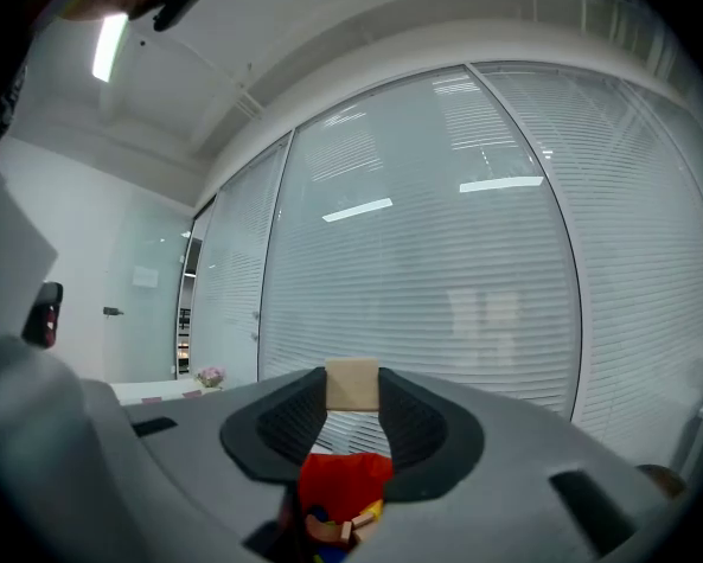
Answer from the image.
[request] Which is at less depth: the surface at column 448, row 301 or the tan block seen at column 353, row 384?
A: the surface at column 448, row 301
B: the tan block seen at column 353, row 384
[reply] B
[request] Please identify which of the surface at column 216, row 279 and the surface at column 298, row 365 is nearest the camera.
A: the surface at column 216, row 279
B: the surface at column 298, row 365
[reply] B
[request] i need the depth for the surface at column 425, row 269
A: 261 mm
B: 461 mm
C: 148 mm
[reply] B
[request] Depth of the surface at column 396, row 184 from the viewer?
A: 277 mm
B: 2165 mm
C: 1090 mm
D: 549 mm
[reply] D
[request] Depth to the surface at column 379, row 123, please.
A: 642 mm
B: 171 mm
C: 331 mm
[reply] A
[request] Tell me the distance from the camera to the surface at column 337, row 247.
A: 1127 mm
B: 616 mm
C: 185 mm
D: 337 mm
[reply] B
[request] Find the real distance, not the image one, between the tan block seen at column 353, row 384 and the surface at column 448, row 301.
A: 400 mm
B: 243 mm
C: 148 mm
[reply] A
[request] Between the surface at column 298, row 365 and the surface at column 216, row 279, how far is it?
A: 946 mm
B: 584 mm
C: 360 mm
[reply] A
